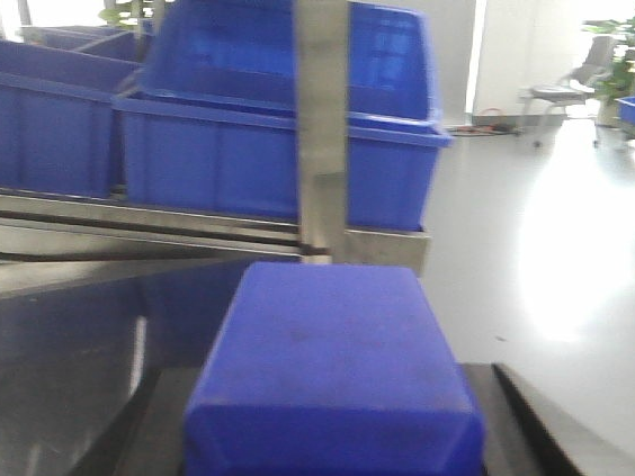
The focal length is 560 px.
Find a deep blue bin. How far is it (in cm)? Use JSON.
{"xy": [334, 424], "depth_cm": 7.4}
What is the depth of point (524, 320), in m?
2.021
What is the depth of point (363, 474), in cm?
7.3
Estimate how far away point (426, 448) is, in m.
0.074
